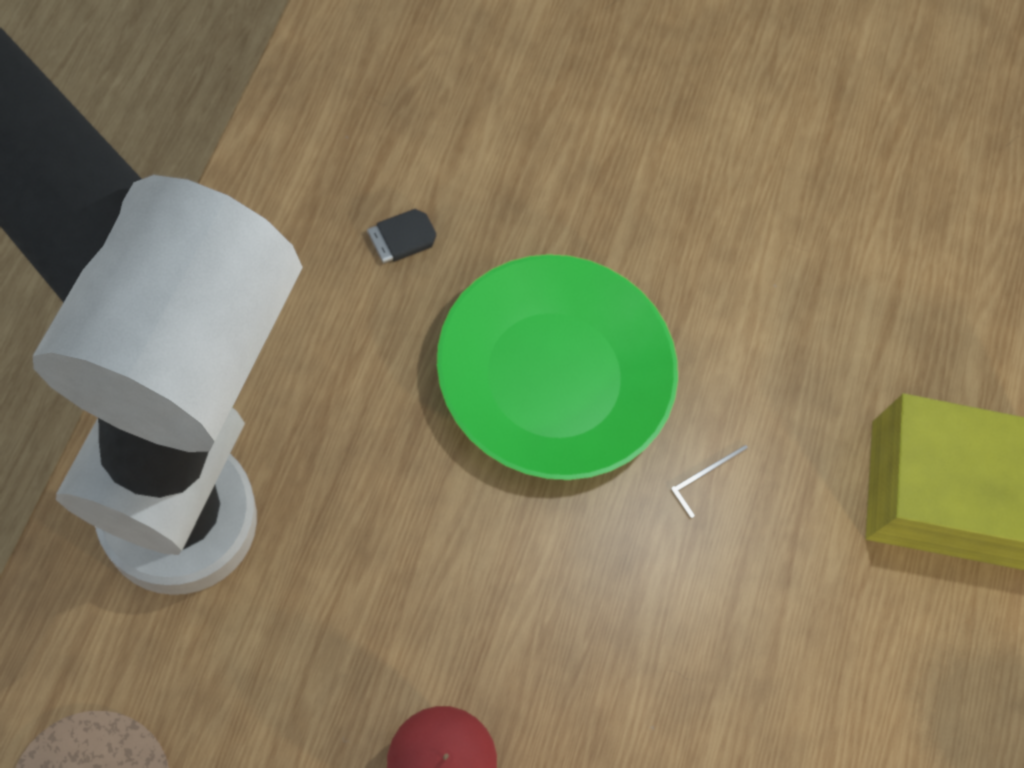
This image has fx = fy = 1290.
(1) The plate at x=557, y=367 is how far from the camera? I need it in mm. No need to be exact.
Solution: 901 mm
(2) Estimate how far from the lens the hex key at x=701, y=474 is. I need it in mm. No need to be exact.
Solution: 885 mm
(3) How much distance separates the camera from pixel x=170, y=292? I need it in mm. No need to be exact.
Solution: 467 mm
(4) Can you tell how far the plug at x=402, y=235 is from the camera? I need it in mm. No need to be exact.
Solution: 919 mm
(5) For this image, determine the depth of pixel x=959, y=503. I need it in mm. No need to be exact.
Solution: 839 mm
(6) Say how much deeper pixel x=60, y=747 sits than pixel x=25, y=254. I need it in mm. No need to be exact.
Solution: 254 mm
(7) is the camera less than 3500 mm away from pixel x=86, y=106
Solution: yes
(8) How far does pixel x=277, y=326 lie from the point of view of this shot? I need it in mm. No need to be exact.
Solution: 894 mm
